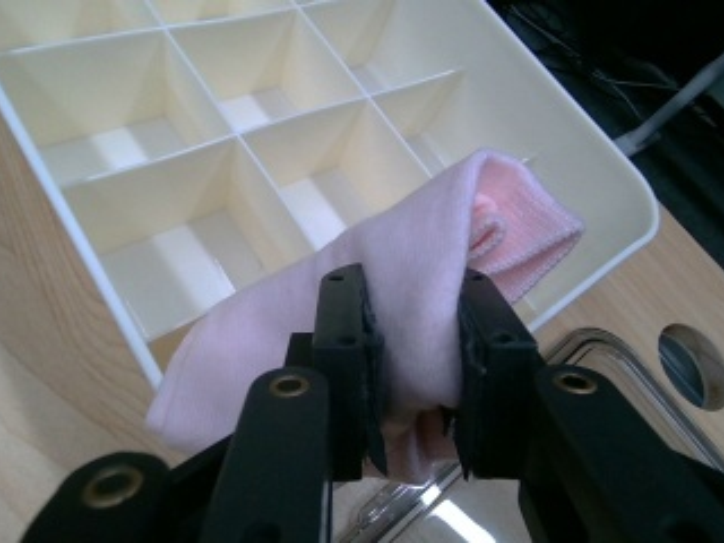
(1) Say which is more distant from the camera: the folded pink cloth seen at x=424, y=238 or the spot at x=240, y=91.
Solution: spot at x=240, y=91
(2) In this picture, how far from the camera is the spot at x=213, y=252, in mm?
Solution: 207
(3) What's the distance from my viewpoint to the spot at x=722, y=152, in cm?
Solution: 158.7
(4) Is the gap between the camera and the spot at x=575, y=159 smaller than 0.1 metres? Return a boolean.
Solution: False
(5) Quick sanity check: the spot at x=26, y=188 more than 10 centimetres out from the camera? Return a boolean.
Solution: True
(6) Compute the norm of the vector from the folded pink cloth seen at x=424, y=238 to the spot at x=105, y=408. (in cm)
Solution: 13.9
